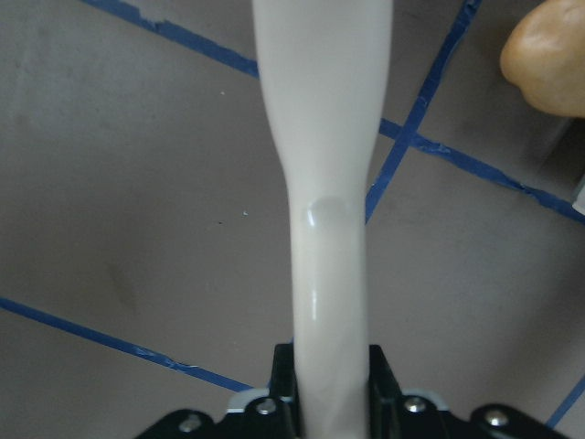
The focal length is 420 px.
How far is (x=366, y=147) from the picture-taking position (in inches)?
4.83

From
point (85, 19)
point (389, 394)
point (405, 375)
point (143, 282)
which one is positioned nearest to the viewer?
point (389, 394)

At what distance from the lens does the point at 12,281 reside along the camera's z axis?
324 millimetres

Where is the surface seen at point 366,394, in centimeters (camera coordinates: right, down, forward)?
(2.3, 5.4, 13.3)

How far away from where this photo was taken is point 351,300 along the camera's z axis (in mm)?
125

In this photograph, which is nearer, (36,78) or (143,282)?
(36,78)

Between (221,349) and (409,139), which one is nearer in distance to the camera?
(409,139)

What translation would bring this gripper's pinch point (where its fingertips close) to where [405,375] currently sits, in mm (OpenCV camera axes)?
(79, 70, 190)

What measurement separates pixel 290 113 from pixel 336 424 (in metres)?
0.092

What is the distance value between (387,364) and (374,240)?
178 mm

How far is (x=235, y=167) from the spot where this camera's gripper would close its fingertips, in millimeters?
175

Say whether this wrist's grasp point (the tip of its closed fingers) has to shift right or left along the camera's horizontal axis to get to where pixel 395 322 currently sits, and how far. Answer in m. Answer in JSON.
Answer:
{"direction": "right", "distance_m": 0.067}

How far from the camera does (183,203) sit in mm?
305

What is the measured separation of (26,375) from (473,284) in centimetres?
36.9

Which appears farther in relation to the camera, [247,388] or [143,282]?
[247,388]

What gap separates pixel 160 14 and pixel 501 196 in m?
0.260

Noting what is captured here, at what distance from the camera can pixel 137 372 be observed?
349 mm

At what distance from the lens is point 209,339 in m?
0.340

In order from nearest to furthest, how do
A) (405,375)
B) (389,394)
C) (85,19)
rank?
1. (389,394)
2. (85,19)
3. (405,375)

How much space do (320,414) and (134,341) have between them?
25.6cm

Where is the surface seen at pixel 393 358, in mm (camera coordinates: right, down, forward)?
(80, 111, 345)

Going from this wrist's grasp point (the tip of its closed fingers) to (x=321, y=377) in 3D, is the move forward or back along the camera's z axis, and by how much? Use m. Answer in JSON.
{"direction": "back", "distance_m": 0.034}

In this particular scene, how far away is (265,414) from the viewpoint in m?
0.110

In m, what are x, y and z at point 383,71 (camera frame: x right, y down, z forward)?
(0.025, -0.042, 0.120)

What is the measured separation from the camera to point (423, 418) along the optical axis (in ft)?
0.352

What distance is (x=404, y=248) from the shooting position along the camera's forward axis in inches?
12.40

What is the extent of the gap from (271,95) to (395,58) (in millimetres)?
183
